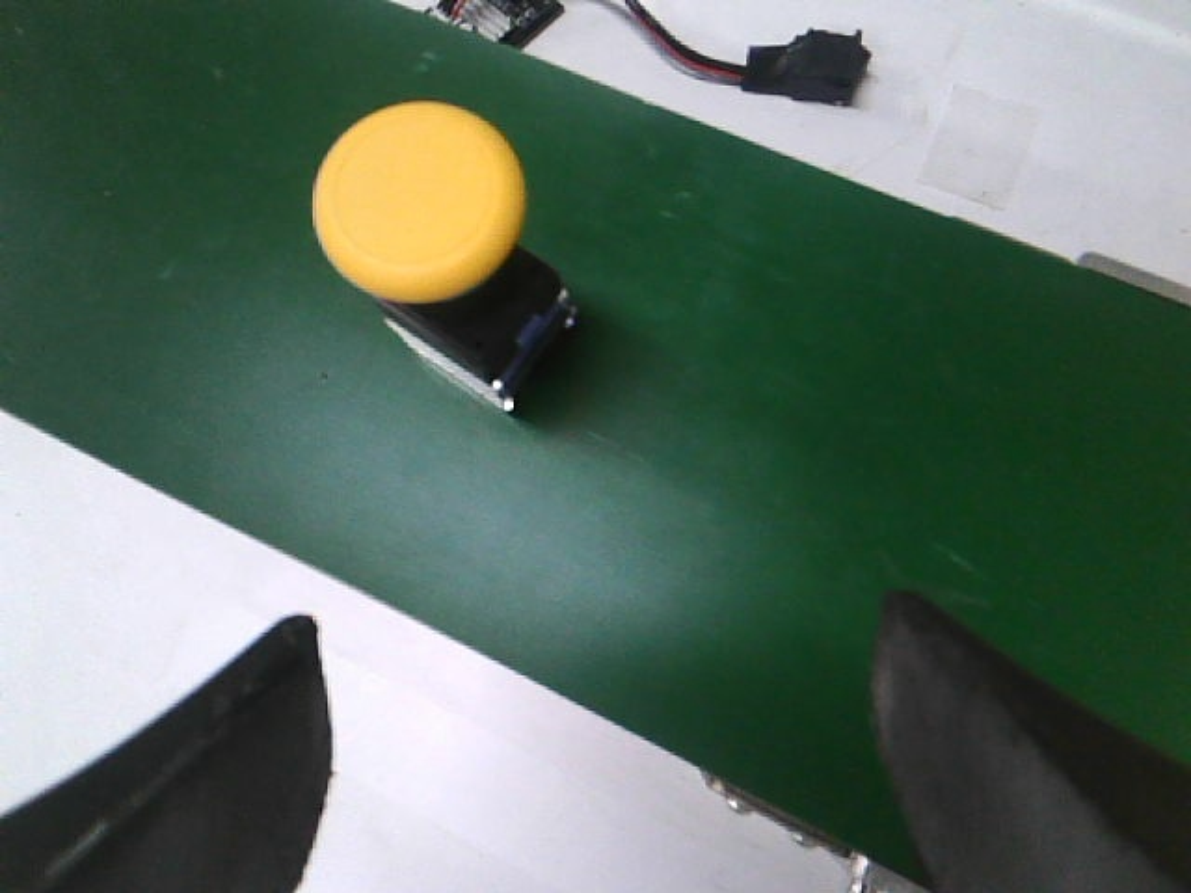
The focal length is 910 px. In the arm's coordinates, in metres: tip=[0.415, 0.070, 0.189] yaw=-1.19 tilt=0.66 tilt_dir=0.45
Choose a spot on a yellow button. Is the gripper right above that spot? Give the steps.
Yellow button: pixel (419, 190)
Spot straight below the gripper: (634, 692)
Offset right in the picture ~ -0.031 m
Offset up in the picture ~ 0.080 m
Picture right, in the arm's axes = (cos(yaw), sin(yaw)) = (cos(-1.19), sin(-1.19)) = (0.372, -0.928)
Picture up, in the arm's axes = (-sin(yaw), cos(yaw)) = (0.928, 0.372)
Move = offset right * picture right + offset up * picture up = -0.031 * (0.372, -0.928) + 0.080 * (0.928, 0.372) = (0.063, 0.059) m
Goal = tip + move = (0.415, 0.070) + (0.063, 0.059) = (0.478, 0.129) m
Length of the move = sqrt(0.063**2 + 0.059**2) = 0.086 m
Lined up (within 0.02 m)? 0.086 >= 0.02, so no
